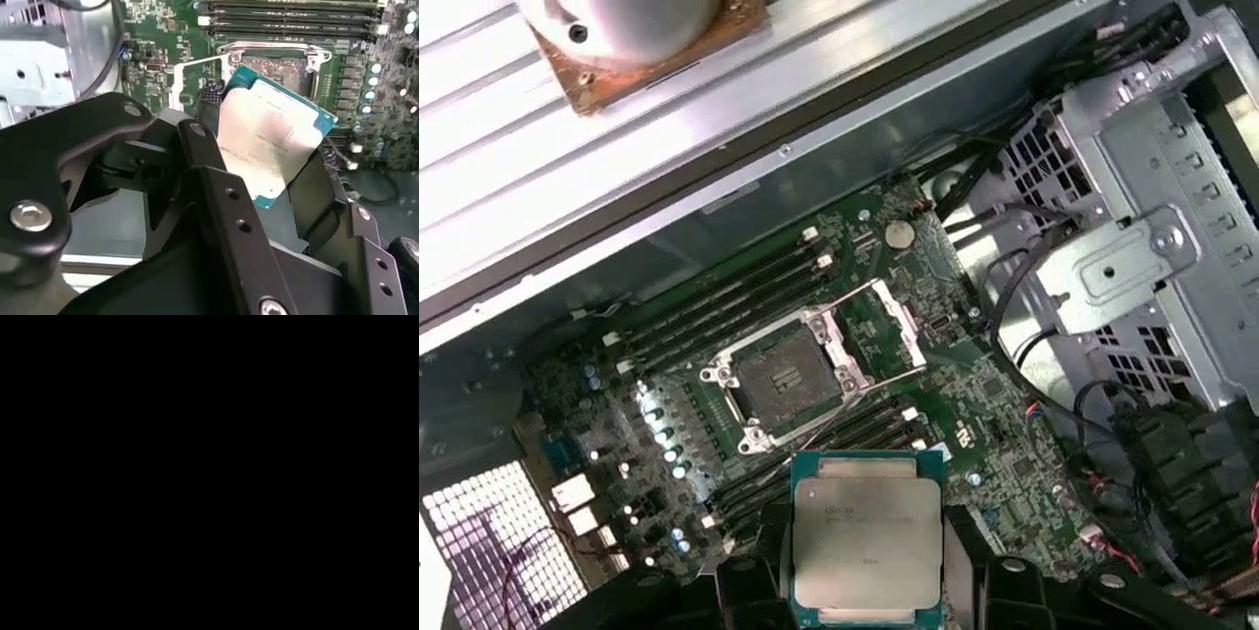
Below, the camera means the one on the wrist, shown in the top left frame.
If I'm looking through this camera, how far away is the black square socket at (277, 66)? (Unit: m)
The camera is 0.333 m from the black square socket at (277, 66).
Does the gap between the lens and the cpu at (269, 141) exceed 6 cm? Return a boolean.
true
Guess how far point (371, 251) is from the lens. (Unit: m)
It's roughly 0.092 m from the lens.
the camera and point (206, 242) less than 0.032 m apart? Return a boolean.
false
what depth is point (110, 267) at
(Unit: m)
About 0.274 m.
